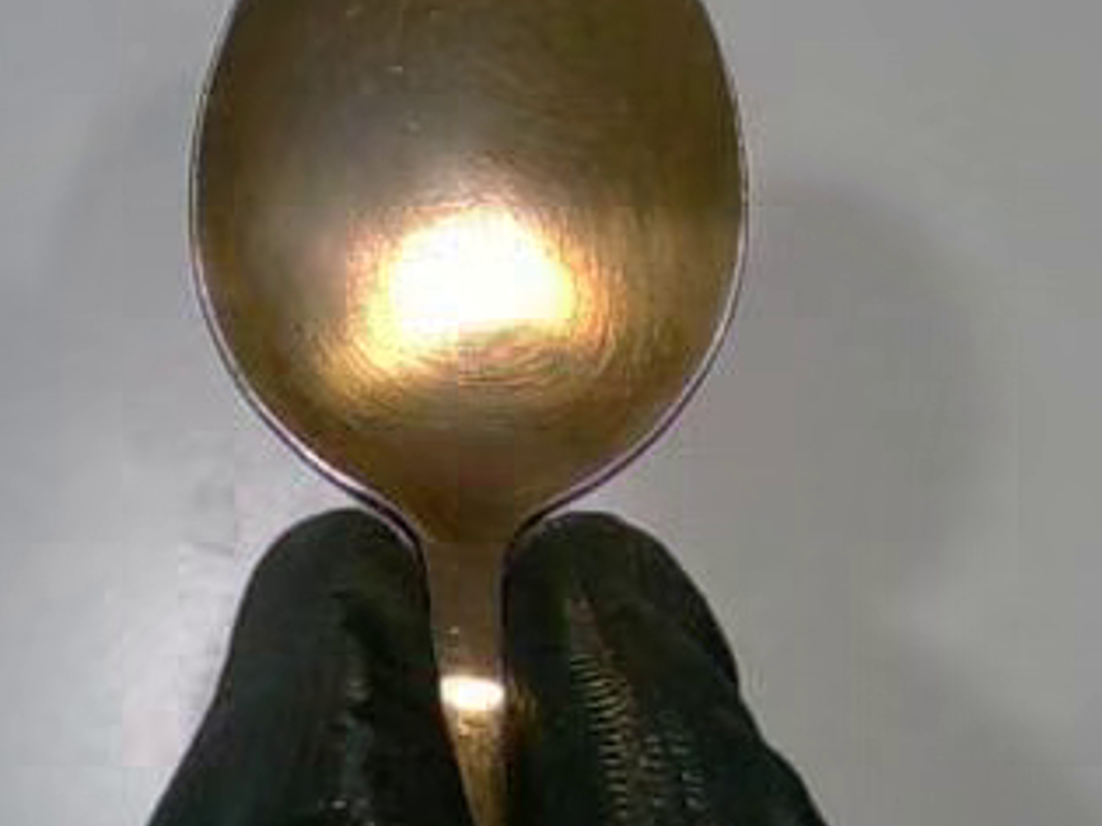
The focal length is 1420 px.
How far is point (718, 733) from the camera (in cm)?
7.3
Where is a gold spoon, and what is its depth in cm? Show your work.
Position in the image: (470, 152)
Opposite edges: (189, 225), (676, 413)
Span in pixels = √((676 - 189)² + (413 - 225)²) = 522 px
Physical span ≈ 4.2 cm
Distance from the camera = focal length × physical span / span in pixels = 1420 × 4.2 / 522 = 11.4 cm
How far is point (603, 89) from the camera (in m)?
0.12
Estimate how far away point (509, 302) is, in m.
0.11
